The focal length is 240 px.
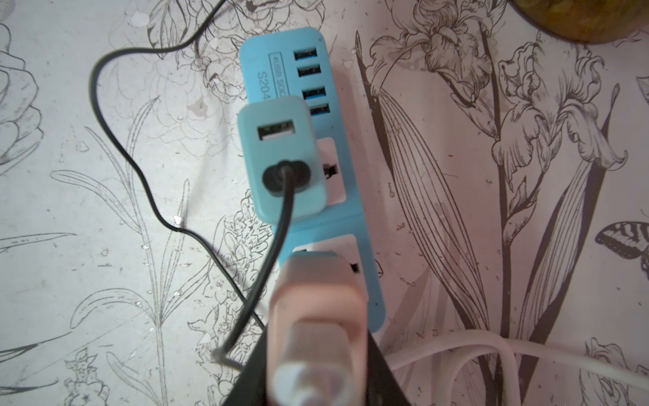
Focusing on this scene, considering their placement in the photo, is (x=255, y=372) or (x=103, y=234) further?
(x=103, y=234)

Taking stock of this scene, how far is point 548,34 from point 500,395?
9.32 inches

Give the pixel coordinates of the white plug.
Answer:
[316, 293]

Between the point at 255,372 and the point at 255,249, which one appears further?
the point at 255,249

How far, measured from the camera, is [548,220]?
16.9 cm

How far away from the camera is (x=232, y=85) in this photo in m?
0.15

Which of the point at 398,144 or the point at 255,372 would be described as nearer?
the point at 255,372

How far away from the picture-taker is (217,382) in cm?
14.1

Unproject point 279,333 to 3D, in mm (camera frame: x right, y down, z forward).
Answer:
(-12, 33, 65)

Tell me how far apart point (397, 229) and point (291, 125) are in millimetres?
106

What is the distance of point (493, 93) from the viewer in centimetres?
17.3

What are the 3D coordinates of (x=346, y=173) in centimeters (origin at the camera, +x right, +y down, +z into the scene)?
(1.2, -1.5, 12.7)

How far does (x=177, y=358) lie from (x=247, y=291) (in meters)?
0.05

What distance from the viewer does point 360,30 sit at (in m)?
0.17

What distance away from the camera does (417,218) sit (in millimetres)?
160

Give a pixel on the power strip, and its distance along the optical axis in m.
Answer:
[334, 224], 0.124 m

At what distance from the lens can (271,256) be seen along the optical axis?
6.4 cm

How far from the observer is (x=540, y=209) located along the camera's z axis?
169mm

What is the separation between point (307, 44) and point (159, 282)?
0.513 feet
